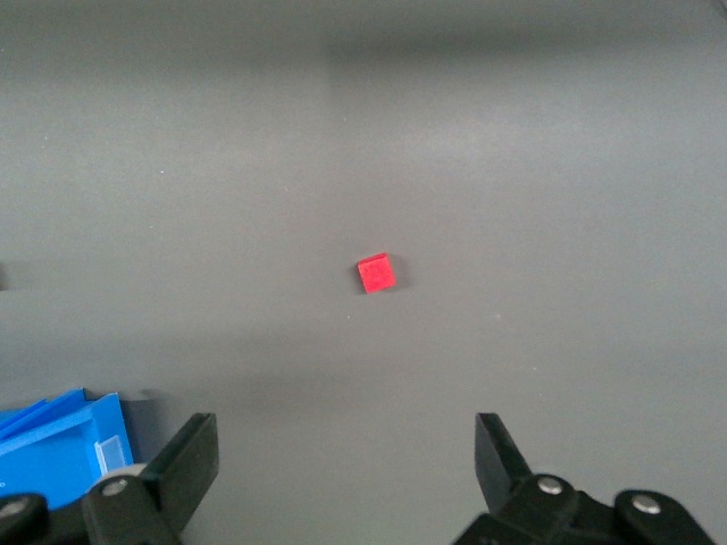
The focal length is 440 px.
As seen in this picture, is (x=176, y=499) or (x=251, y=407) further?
(x=251, y=407)

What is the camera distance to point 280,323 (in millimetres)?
568

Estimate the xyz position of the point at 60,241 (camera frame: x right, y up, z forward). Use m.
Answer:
(-0.390, 0.042, 0.556)

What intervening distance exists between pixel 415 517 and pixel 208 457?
0.56 m

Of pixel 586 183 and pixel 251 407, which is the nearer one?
pixel 586 183

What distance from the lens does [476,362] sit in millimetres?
571

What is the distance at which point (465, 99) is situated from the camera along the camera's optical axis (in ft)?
1.70

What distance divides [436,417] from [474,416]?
0.163 ft

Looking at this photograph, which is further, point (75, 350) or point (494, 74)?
point (75, 350)

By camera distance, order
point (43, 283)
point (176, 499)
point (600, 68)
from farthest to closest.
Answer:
point (43, 283) → point (600, 68) → point (176, 499)

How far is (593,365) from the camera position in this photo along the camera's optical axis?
1.863ft

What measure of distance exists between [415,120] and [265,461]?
488 millimetres

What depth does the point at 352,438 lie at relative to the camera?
0.59 meters

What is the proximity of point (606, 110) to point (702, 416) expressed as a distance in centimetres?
41.9

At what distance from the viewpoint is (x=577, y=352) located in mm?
565

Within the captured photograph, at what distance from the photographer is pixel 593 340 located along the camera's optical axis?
56.2 centimetres

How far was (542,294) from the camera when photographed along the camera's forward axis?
1.819 feet

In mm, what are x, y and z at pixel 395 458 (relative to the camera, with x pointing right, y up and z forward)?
(40, -250, 595)

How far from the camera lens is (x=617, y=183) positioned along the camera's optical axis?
0.53 meters

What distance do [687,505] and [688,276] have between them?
321 millimetres

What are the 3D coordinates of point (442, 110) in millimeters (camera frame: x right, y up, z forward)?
(90, 195, 522)

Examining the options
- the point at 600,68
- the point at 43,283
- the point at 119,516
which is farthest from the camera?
the point at 43,283

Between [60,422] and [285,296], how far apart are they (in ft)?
0.95
